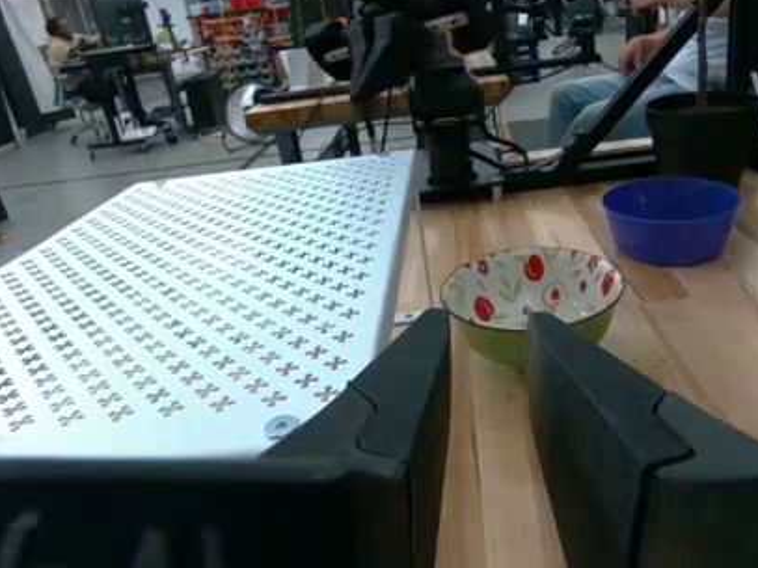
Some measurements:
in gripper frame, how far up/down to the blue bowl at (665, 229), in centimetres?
down: 10.0

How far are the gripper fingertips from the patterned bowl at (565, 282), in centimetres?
33.5

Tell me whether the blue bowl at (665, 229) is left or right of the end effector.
right

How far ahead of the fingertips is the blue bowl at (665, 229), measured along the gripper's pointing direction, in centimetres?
35.1

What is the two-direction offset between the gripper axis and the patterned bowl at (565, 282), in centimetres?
right: 7.6 and down: 12.3

